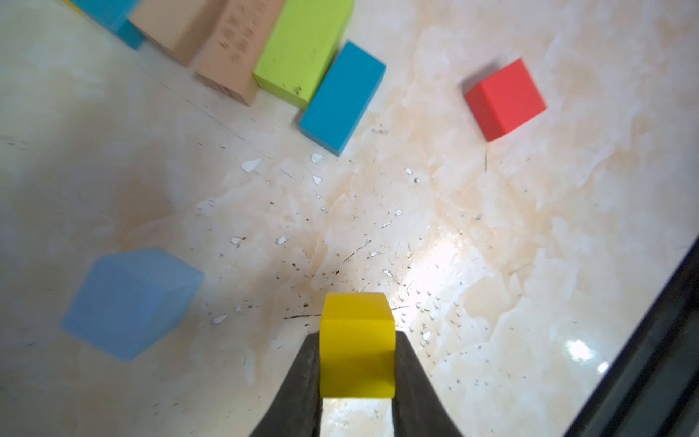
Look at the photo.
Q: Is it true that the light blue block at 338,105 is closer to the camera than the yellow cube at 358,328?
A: No
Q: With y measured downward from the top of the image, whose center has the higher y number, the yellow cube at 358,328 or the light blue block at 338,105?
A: The yellow cube
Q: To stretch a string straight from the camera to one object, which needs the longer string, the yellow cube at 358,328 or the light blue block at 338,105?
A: The light blue block
